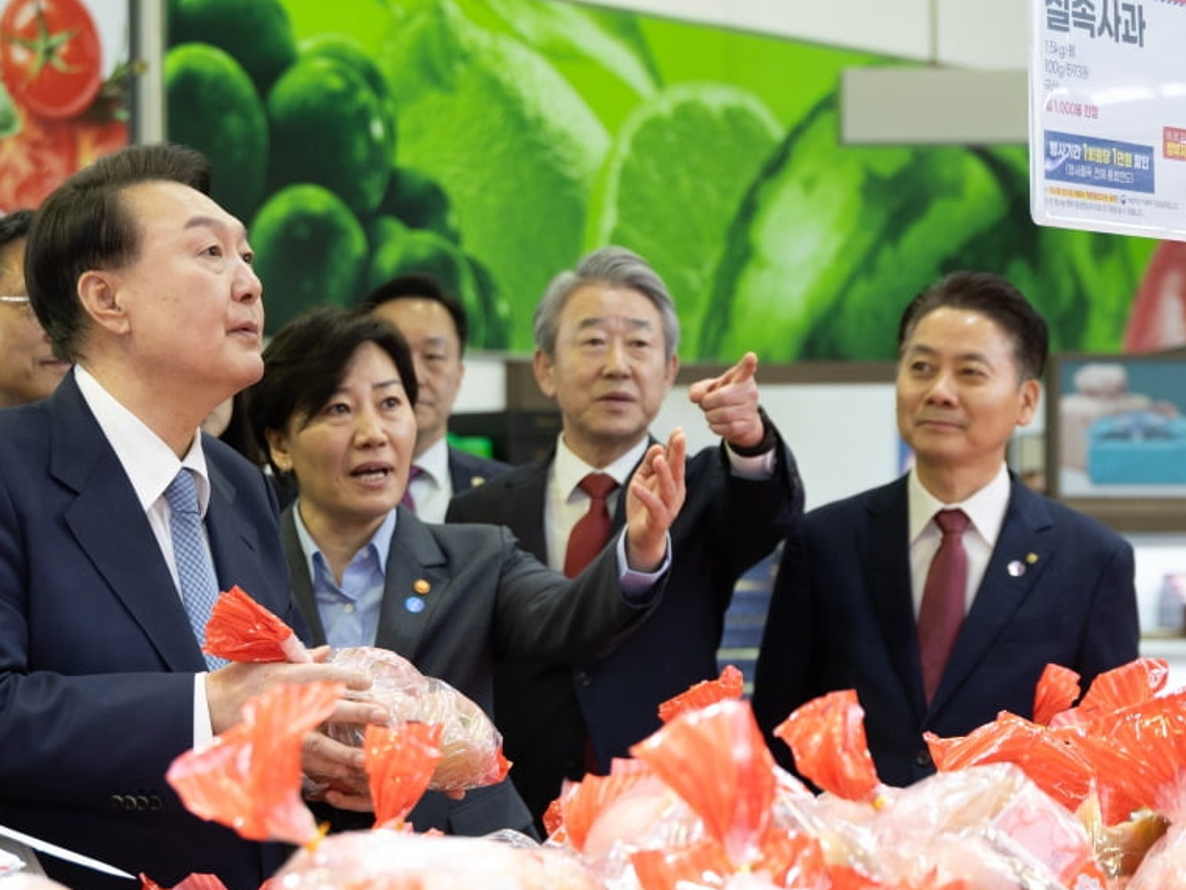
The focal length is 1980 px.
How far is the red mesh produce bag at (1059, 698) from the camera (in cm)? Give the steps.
Endpoints: (1048, 664), (1048, 724)
Real size ~ 6.6 cm
Apparent size = 724 - 664 = 60 px
Depth = focal length * real size / apparent size = 1980 * 6.6 / 60 = 217.8 cm
